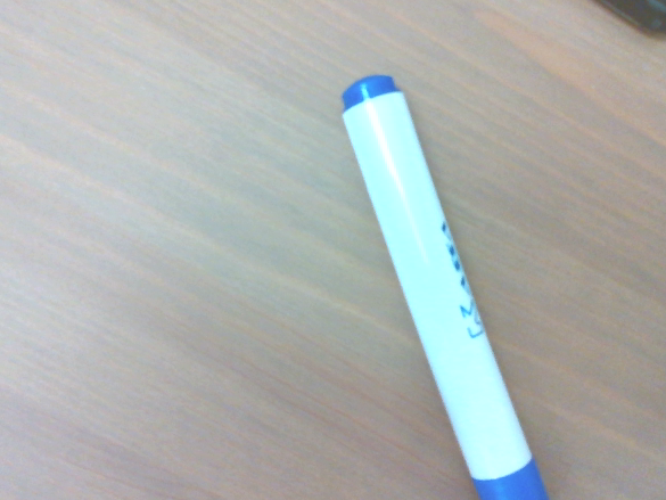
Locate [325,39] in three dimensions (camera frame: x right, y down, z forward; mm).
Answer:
(-2, -54, 175)

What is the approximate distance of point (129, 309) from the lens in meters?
0.171

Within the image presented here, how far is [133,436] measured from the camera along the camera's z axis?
17.2cm

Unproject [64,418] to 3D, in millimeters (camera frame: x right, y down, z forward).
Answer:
(-65, 41, 171)

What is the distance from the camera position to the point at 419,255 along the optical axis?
0.546ft

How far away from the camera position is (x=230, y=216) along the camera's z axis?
0.173m

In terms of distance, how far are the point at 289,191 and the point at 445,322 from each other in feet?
0.166

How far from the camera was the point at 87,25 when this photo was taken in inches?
6.73

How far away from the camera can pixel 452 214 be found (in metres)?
0.177

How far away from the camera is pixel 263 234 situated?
0.174 meters

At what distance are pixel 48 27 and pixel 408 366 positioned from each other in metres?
0.123

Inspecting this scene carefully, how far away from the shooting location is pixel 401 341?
0.584ft

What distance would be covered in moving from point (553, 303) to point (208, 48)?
109mm

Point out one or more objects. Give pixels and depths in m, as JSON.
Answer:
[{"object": "marker", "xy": [435, 278], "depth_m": 0.167}]

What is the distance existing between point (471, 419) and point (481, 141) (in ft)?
0.229
